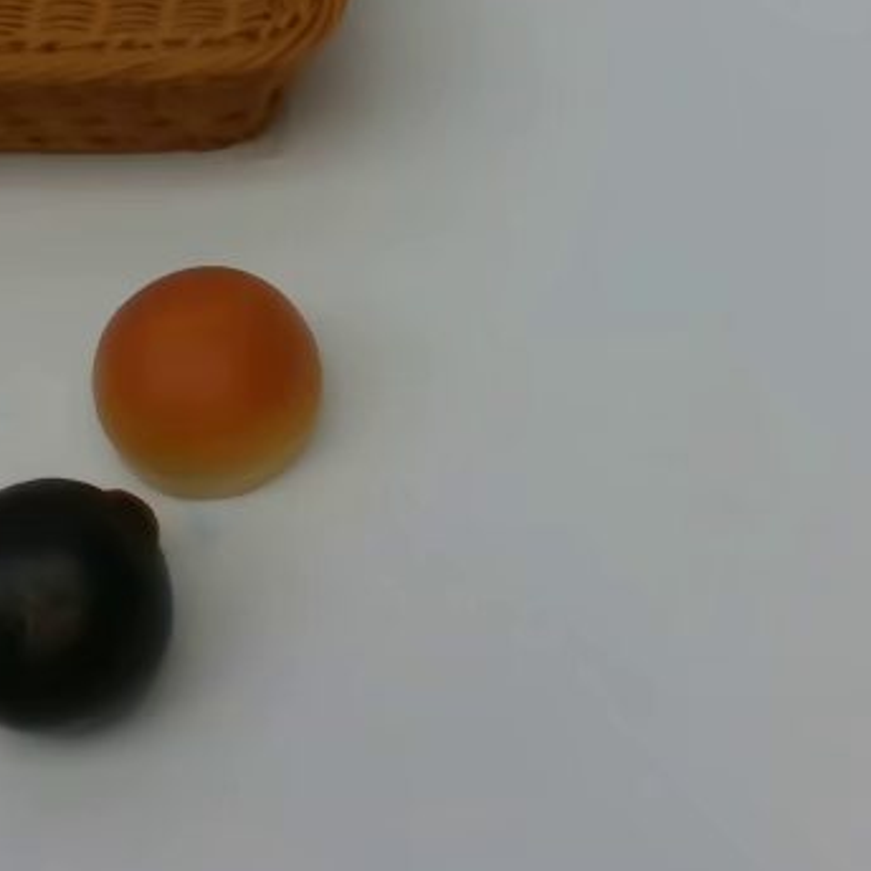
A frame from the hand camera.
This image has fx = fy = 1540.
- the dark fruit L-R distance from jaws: 73 mm to the left
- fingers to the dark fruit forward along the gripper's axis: 213 mm
